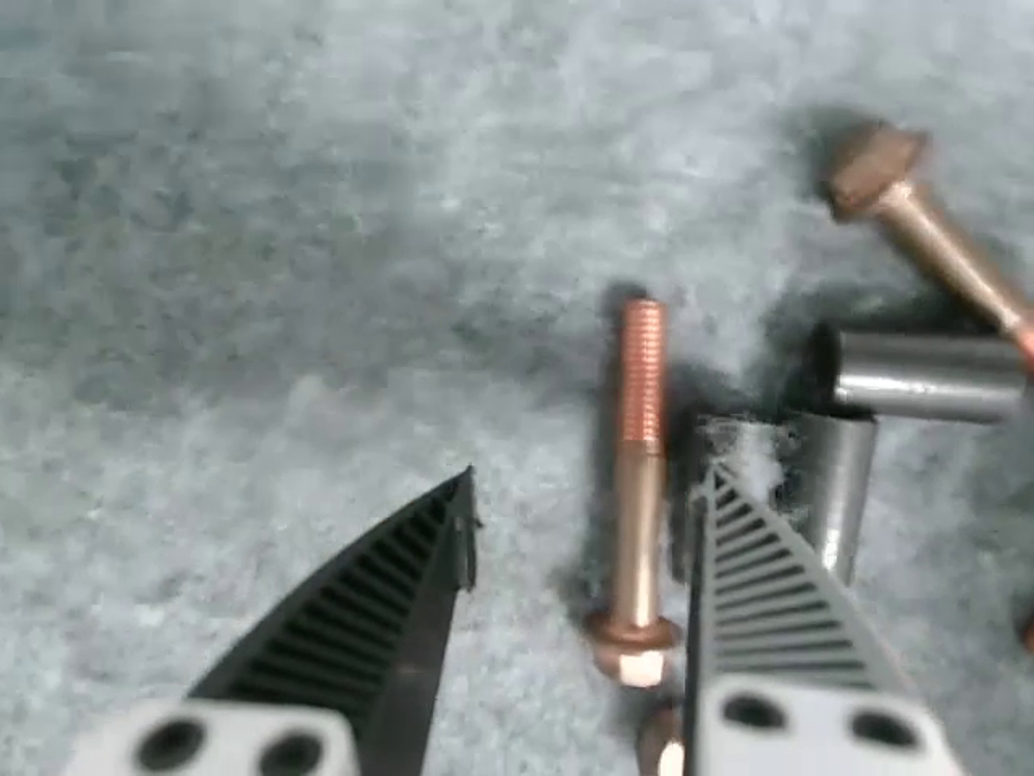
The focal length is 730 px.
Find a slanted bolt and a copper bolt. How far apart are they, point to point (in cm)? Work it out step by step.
Slanted bolt: at (931, 235), depth ~ 13.2 cm
Copper bolt: at (642, 469), depth ~ 14.0 cm
Gap in the image plane ~ 6.7 cm
Depth gap = 14.0 - 13.2 = 0.8 cm
Distance = sqrt(gap in the image plane**2 + depth gap**2) = sqrt(6.7**2 + 0.8**2) = 6.7 cm
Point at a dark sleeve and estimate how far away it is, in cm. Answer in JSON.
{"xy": [832, 484], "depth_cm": 13.3}
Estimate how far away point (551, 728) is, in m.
0.15
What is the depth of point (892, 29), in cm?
13.6
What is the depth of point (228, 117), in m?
0.14
